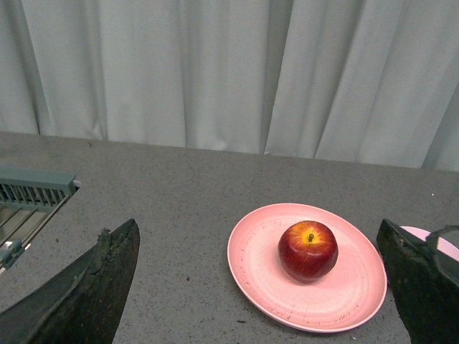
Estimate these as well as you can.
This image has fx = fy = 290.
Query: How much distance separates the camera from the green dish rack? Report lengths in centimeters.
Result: 63.1
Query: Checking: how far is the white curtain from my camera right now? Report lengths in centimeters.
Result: 60.0
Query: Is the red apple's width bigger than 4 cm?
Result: yes
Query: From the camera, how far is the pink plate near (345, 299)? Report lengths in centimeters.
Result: 39.1
